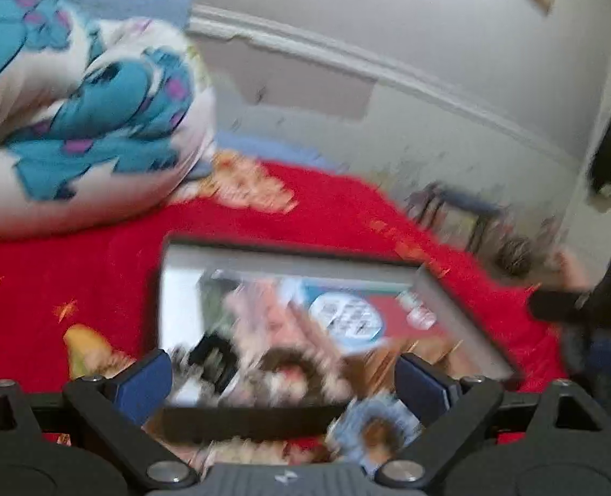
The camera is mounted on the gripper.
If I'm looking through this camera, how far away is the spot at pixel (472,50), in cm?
The spot at pixel (472,50) is at a depth of 156.1cm.

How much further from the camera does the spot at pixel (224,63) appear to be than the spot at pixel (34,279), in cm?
Subtracting the depth of the spot at pixel (34,279) from that of the spot at pixel (224,63) gives 85.5cm.

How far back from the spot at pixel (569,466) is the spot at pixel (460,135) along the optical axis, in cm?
Compared with the spot at pixel (569,466), the spot at pixel (460,135) is farther from the lens by 170.5cm.

